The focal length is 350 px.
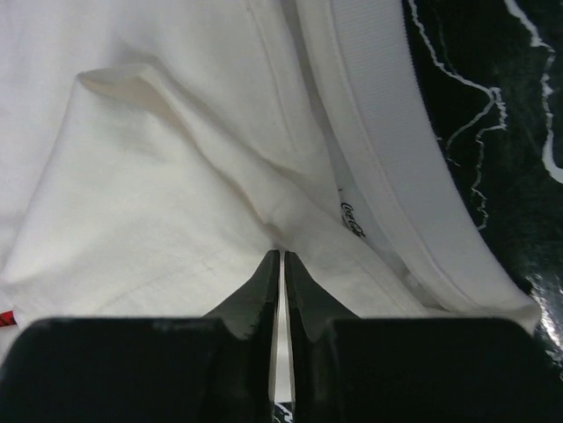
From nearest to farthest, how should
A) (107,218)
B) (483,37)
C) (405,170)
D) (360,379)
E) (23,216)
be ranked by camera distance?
(360,379) → (483,37) → (405,170) → (107,218) → (23,216)

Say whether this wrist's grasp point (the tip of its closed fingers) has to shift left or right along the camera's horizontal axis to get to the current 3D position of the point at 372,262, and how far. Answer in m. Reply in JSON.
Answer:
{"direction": "right", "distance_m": 0.037}

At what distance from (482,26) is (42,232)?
226 millimetres

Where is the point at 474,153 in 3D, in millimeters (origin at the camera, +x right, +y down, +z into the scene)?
(62, -20, 112)

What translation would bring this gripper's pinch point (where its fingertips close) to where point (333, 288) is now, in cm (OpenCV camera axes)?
(2.3, 1.2, 0.0)

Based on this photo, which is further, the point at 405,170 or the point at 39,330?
the point at 405,170

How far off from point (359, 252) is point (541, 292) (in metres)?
0.070

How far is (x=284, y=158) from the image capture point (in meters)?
0.130

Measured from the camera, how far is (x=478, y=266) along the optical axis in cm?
13.0

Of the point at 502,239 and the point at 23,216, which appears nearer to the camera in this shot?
the point at 502,239

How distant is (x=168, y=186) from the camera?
154 millimetres

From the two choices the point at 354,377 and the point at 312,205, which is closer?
the point at 354,377

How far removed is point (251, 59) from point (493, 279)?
12.0cm

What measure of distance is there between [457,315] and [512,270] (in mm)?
27

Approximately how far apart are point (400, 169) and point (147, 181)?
0.109 meters

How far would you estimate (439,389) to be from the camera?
30 millimetres

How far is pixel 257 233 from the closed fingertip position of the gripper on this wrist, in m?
0.016

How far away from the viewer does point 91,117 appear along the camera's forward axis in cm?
14.0

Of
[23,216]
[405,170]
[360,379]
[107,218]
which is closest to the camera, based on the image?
[360,379]

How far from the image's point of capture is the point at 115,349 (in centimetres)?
3.3

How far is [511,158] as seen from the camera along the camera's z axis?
109 millimetres

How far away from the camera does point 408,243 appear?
134mm

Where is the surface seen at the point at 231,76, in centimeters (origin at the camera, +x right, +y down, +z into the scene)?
(-1.9, -4.9, 12.1)

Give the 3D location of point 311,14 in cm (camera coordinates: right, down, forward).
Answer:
(0.8, -6.1, 10.4)

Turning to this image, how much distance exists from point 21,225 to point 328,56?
0.206m

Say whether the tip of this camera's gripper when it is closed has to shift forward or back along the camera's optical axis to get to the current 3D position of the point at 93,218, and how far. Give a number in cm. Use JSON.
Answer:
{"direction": "forward", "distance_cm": 2.9}

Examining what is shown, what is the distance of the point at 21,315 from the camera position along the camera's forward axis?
248mm
